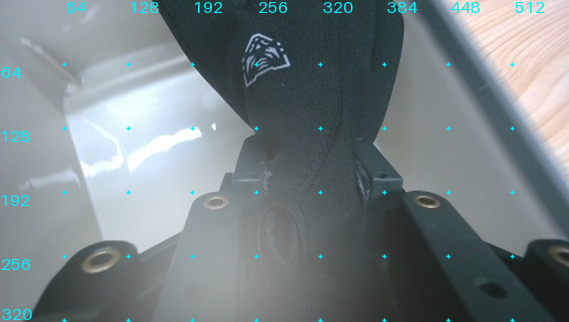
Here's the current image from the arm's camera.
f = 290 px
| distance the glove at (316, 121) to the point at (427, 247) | 1.8 in |
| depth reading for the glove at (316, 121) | 3.5 in |
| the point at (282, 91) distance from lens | 3.6 in |
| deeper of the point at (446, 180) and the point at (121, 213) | the point at (446, 180) |
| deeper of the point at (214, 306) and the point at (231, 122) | the point at (231, 122) |
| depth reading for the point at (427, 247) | 2.4 in |
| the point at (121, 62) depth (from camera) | 7.6 in |
